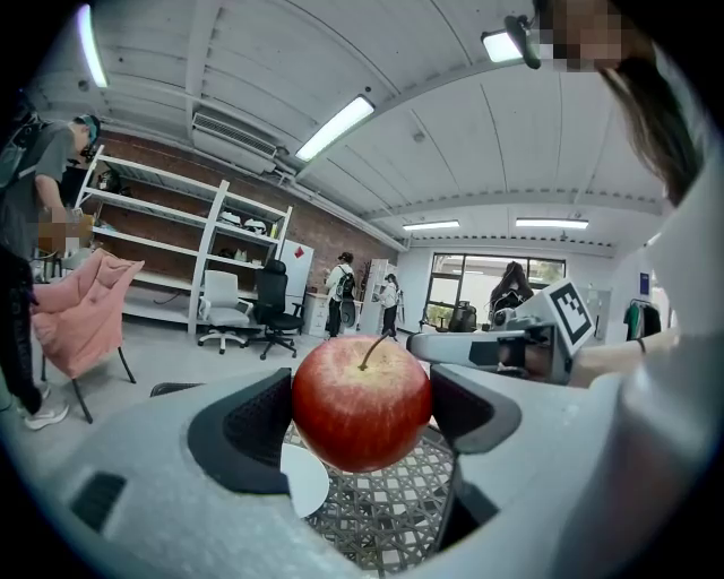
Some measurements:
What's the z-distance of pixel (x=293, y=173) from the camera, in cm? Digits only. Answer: 253.2
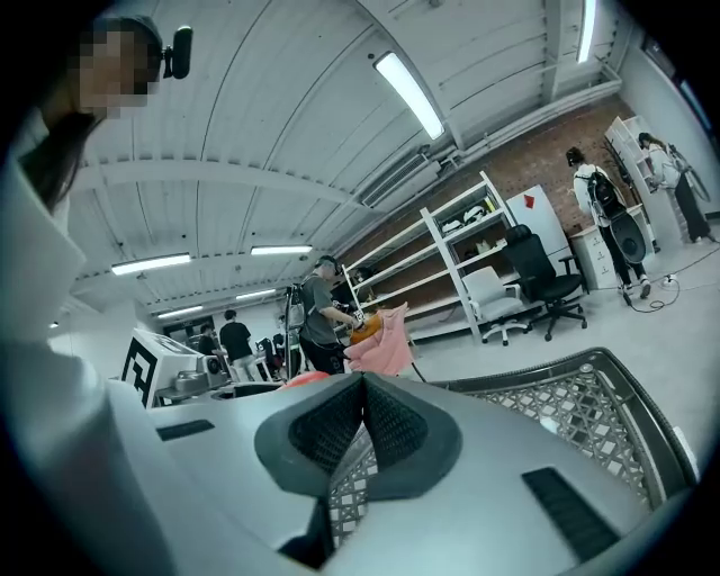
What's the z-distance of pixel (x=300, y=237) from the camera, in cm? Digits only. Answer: 348.5
